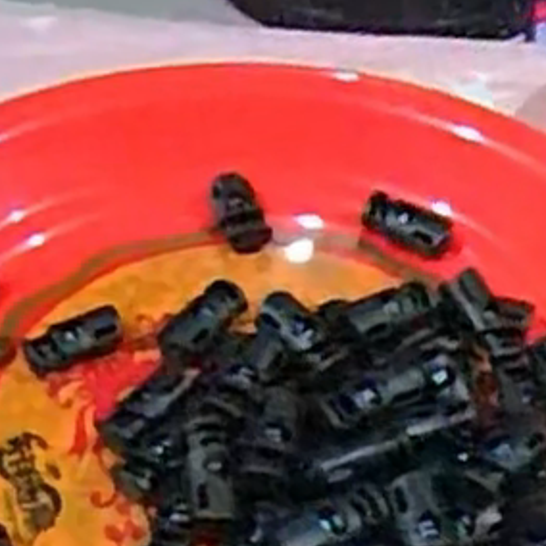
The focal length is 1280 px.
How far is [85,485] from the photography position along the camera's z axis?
0.317m

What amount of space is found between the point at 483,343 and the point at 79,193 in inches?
5.14

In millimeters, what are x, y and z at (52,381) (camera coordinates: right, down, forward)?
(-59, 29, 339)

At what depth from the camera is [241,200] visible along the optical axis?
0.386 metres

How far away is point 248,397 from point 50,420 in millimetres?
55

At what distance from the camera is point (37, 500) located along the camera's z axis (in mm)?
316

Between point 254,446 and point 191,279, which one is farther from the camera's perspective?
point 191,279

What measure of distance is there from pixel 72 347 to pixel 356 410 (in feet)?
0.266

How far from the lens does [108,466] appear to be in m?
0.319

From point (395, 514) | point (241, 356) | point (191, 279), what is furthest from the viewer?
point (191, 279)

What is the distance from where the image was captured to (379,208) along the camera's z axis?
386 mm

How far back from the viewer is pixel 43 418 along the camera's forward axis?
1.086ft

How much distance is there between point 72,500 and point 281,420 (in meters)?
0.057

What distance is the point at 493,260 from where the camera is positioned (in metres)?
0.376

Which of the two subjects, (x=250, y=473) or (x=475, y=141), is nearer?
(x=250, y=473)

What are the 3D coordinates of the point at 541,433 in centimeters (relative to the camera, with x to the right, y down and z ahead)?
(6.6, 4.0, 31.6)

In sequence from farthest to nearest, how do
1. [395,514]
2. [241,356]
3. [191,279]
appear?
[191,279] → [241,356] → [395,514]

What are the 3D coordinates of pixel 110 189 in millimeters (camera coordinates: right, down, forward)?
(-49, -25, 389)

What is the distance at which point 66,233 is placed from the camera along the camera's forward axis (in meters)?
0.382

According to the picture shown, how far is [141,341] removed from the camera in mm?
350

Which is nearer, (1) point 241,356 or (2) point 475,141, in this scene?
(1) point 241,356

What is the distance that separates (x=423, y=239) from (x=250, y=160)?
60mm

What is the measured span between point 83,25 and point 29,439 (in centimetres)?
18.6
